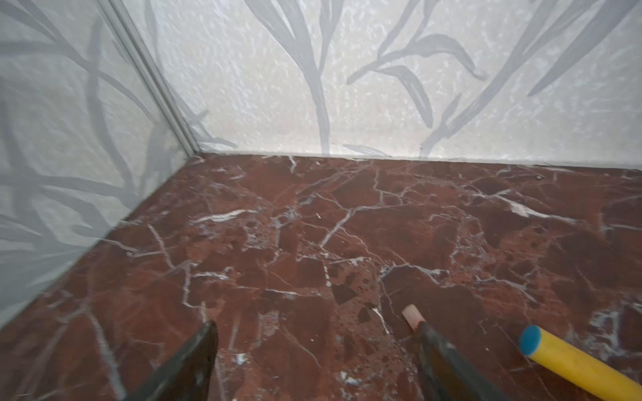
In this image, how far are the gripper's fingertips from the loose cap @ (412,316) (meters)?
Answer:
Looks like 0.181 meters.
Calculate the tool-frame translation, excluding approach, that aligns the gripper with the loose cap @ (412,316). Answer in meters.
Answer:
You'd move 0.104 meters to the right and 0.114 meters down.
